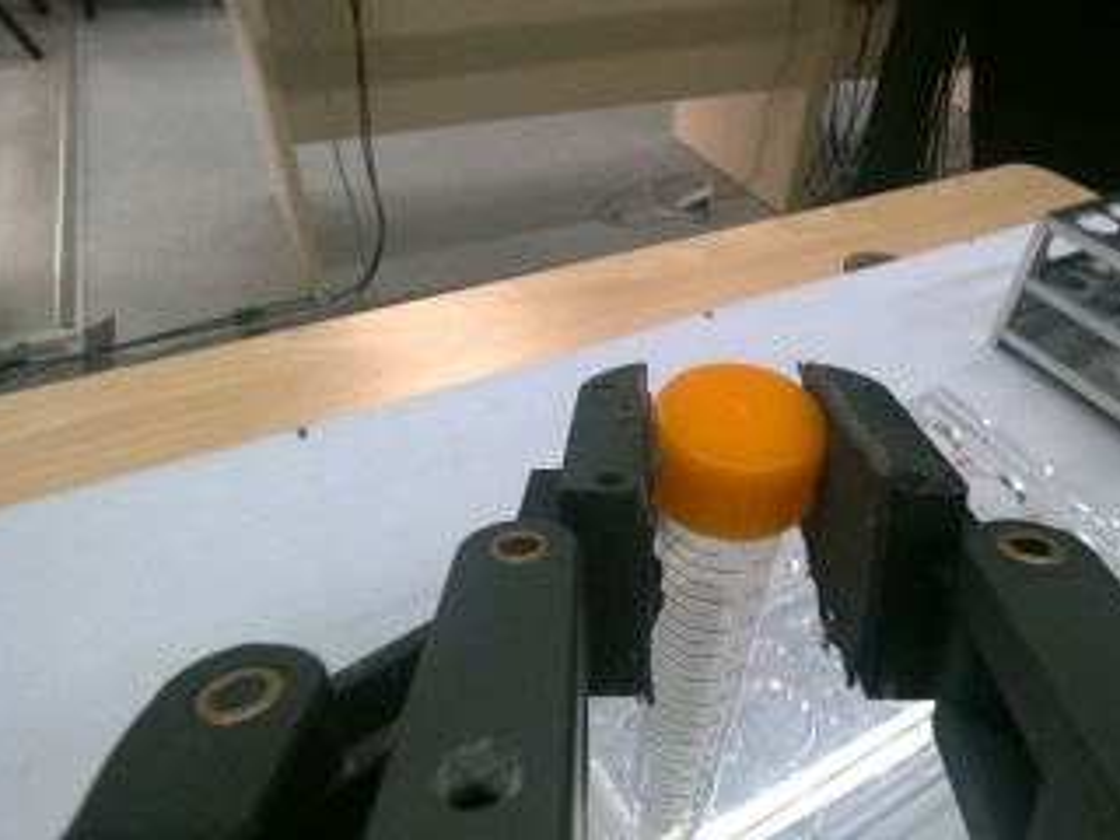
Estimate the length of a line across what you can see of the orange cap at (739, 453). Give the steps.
Actual size ≈ 1.9 cm
Endpoints: (663, 453), (820, 453)
Size in pixels = 820 − 663 = 157 px
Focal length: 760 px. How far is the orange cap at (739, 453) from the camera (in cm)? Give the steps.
Distance = focal length × actual size ÷ size in pixels = 760 × 1.9 ÷ 157 = 9.2 cm
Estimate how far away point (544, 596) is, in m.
0.065
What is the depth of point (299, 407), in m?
0.347
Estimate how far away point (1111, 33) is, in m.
1.135
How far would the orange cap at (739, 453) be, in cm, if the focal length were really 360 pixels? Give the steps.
Distance = focal length × actual size ÷ size in pixels = 360 × 1.9 ÷ 157 = 4.4 cm
